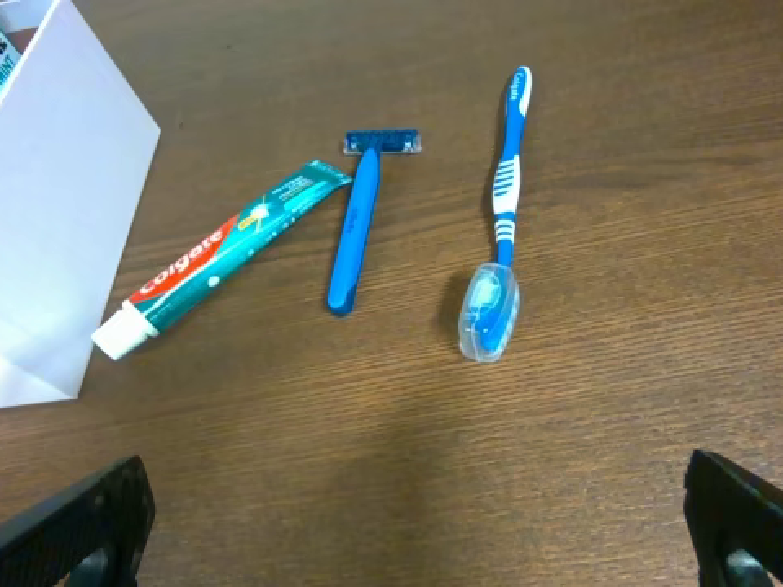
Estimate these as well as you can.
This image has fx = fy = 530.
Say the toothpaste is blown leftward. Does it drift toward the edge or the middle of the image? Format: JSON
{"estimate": "the edge"}
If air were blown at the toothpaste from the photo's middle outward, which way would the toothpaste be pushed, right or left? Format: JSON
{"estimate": "left"}
